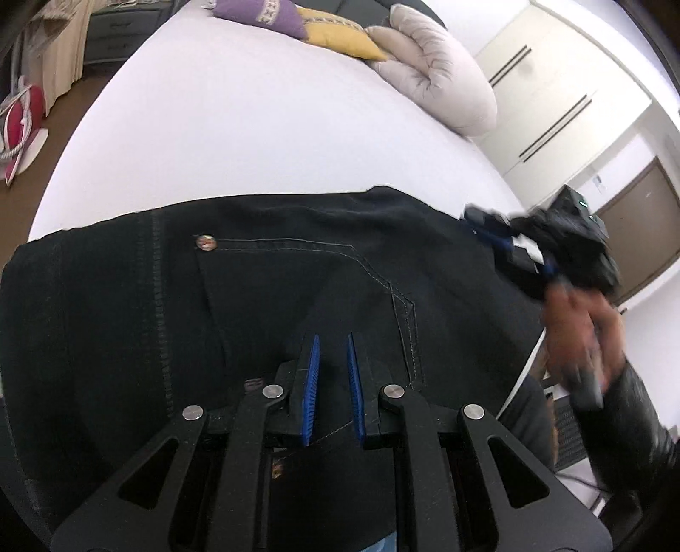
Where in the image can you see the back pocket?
(306,289)

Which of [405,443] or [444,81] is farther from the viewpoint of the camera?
[444,81]

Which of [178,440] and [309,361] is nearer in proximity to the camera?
[178,440]

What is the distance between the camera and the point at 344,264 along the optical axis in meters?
0.171

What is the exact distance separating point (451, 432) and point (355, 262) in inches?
5.00

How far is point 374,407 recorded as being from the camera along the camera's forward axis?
2.88 inches

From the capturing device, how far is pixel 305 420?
68mm

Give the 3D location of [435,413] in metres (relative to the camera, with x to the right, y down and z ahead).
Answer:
(0.031, 0.042, 0.070)

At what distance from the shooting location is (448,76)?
838 millimetres

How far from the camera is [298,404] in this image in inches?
2.85

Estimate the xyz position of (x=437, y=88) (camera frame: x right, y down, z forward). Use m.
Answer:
(0.460, -0.856, 0.896)

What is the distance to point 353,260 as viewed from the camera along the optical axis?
0.574 feet

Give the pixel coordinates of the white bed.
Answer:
(255, 128)

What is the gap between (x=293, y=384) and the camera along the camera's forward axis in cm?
8.1

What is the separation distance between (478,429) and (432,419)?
1.4 centimetres

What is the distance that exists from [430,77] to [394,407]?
54.45 inches

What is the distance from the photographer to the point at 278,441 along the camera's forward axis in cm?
6.4

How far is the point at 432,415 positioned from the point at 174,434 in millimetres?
72
